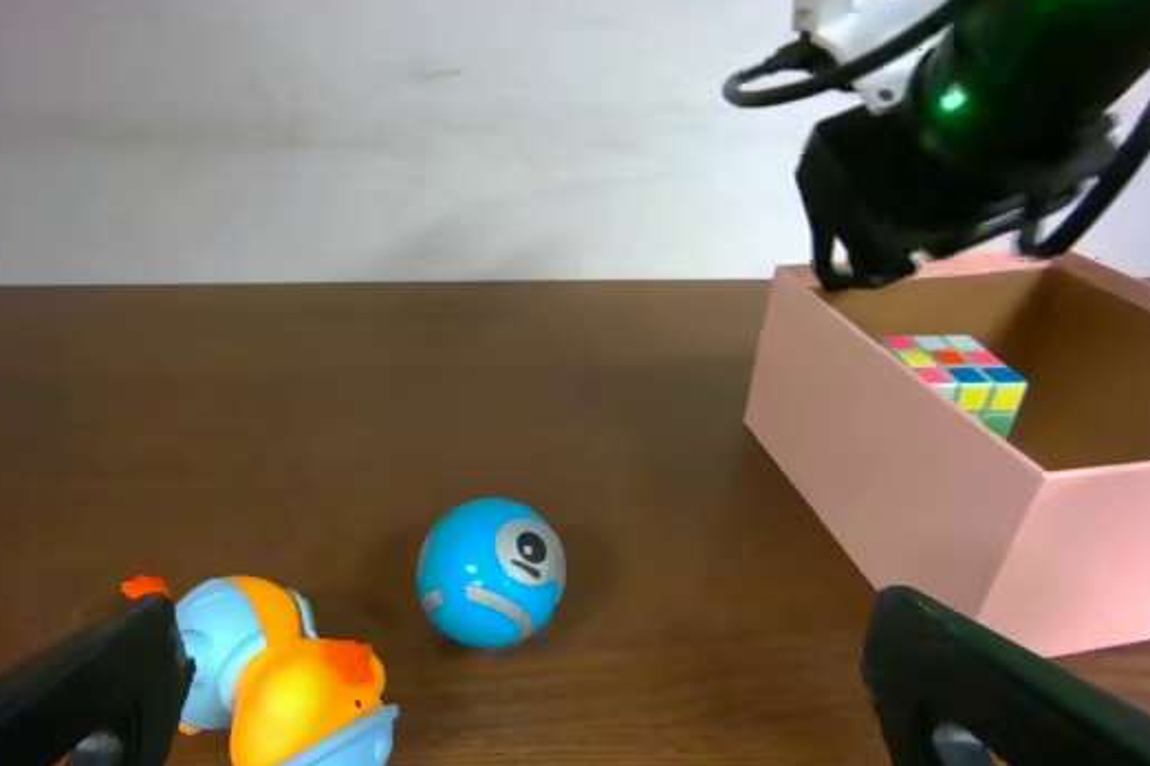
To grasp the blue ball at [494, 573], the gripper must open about 56 mm.
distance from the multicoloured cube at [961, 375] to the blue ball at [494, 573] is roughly 274 mm
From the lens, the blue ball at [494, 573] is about 259 mm away.
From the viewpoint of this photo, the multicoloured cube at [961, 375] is 373 mm away.
